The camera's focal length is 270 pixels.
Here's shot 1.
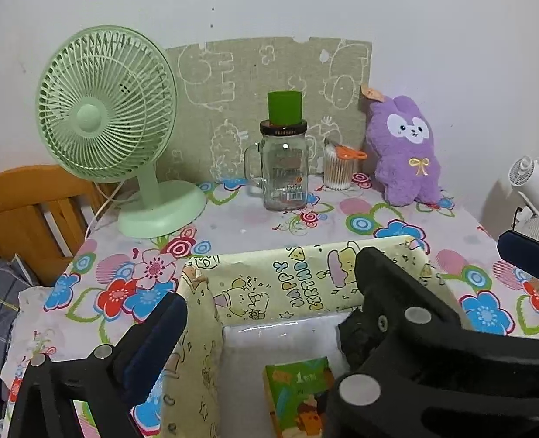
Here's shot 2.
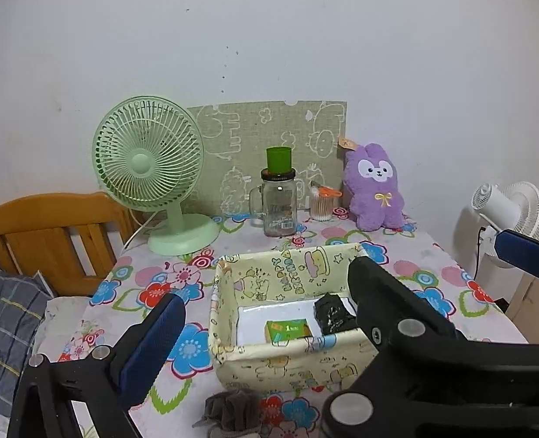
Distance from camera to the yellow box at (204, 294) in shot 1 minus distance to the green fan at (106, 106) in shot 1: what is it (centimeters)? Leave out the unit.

-4.0

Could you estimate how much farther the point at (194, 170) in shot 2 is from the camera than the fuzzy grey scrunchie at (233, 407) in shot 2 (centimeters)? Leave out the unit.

26.0

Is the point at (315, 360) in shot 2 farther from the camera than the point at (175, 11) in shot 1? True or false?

false

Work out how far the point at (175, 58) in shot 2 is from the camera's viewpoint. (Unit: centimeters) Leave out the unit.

53.0

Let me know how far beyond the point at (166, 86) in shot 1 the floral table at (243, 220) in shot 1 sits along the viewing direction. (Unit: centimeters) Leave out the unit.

15.4

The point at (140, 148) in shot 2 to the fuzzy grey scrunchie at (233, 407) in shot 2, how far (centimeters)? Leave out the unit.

38.9

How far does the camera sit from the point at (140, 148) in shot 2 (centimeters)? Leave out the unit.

39.6

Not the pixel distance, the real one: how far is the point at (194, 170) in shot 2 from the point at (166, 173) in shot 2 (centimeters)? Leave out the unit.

5.4

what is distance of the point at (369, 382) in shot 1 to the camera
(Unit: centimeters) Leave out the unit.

4.3

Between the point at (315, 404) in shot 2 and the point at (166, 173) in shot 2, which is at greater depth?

point at (166, 173) in shot 2

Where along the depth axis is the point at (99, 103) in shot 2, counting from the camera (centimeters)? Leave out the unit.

55.3

